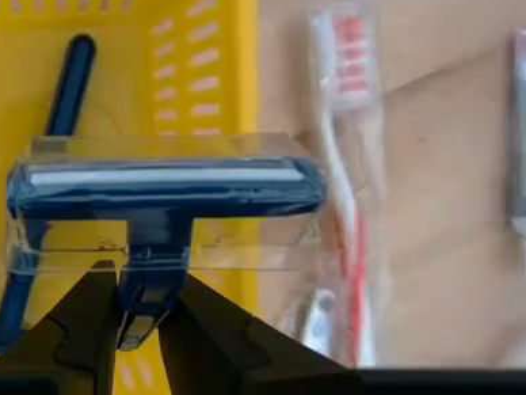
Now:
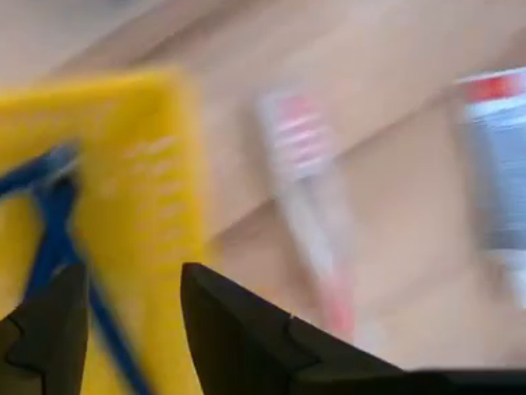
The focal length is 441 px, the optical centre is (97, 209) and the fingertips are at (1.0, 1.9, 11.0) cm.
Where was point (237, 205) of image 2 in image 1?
[276, 122]
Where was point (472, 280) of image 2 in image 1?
[490, 247]
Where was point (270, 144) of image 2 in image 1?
[317, 64]
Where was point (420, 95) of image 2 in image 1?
[479, 41]
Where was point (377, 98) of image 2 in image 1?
[438, 33]
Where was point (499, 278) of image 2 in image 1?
[516, 247]
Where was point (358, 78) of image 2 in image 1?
[421, 9]
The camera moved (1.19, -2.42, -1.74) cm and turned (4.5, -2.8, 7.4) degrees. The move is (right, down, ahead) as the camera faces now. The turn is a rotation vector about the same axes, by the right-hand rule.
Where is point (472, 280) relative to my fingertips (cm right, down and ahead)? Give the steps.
In image 1: (490, 247)
Lens distortion: small
With the camera's turn undone = (490, 247) rotated by (-4.5, 2.8, -7.4) degrees = (537, 229)
Disparity in x = 537 - 472 = 65 px
Pixels from centre = 537 - 97 = 440 px
Depth = (focal length × move right - pixels from centre × move ahead) / disparity = (441 × 1.19 - 440 × (-1.74)) / 65 = (524.79 - (-765.6)) / 65 = 1290.39 / 65 = 19.9 cm
Right of the camera ≈ 17.2 cm
Down from the camera ≈ 3.3 cm
Offset = (right, down, depth) - fingertips = (17.2, 3.3, 19.9) - (1.0, 1.9, 11.0) = (16.2, 1.4, 8.9) cm
Between the fingers? no
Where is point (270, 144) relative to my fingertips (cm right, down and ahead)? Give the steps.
In image 1: (317, 64)
Lens distortion: small
With the camera's turn undone = (317, 64) rotated by (-4.5, 2.8, -7.4) degrees = (320, 70)
Disparity in y = 70 - 144 = -74 px
Pixels from centre = 70 - 209 = -139 px
Depth = (focal length × move down - pixels from centre × move ahead) / disparity = (441 × (-2.42) - (-139) × (-1.74)) / (-74) = (-1067.22 - 241.86) / (-74) = -1309.08 / (-74) = 17.7 cm
Right of the camera = (x - centre x) × depth / focal length = (270 - 97) × 17.7 / 441 = 6.9 cm
Down from the camera = (y - centre y) × depth / focal length = (144 - 209) × 17.7 / 441 = -2.6 cm
Offset = (right, down, depth) - fingertips = (6.9, -2.6, 17.7) - (1.0, 1.9, 11.0) = (5.9, -4.5, 6.7) cm
Between the fingers? no
